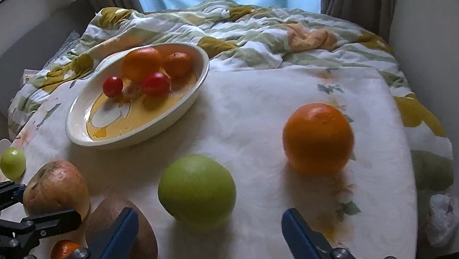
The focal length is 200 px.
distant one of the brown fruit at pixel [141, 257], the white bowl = The white bowl.
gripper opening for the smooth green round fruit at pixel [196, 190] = 50 millimetres.
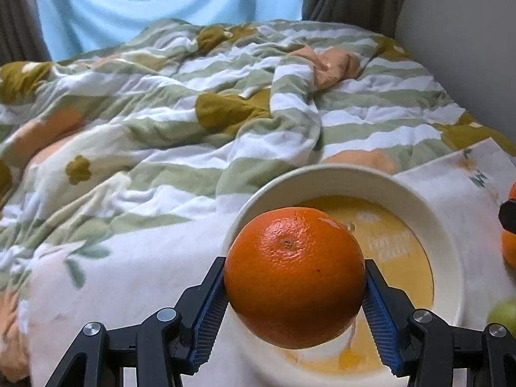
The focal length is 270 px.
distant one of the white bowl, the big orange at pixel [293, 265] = The white bowl.
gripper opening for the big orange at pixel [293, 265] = 50 millimetres.
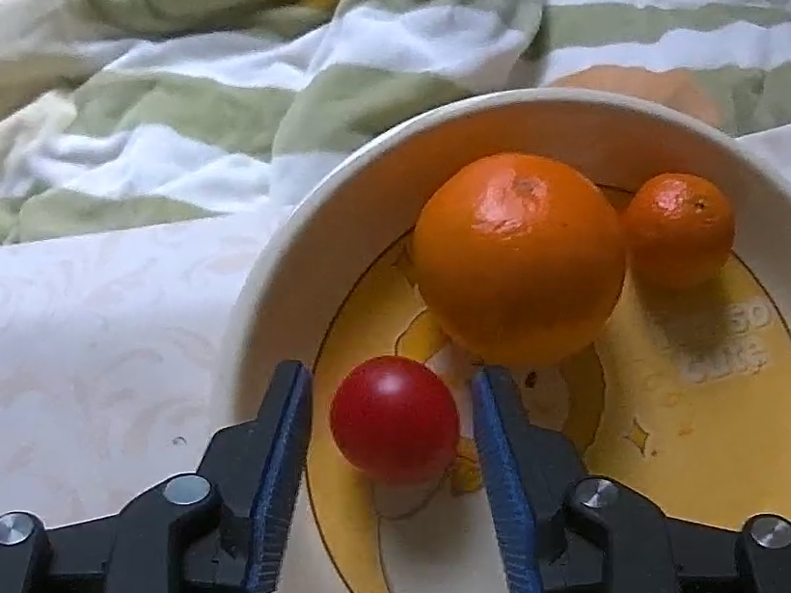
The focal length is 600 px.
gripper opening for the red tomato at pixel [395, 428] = 32 millimetres.
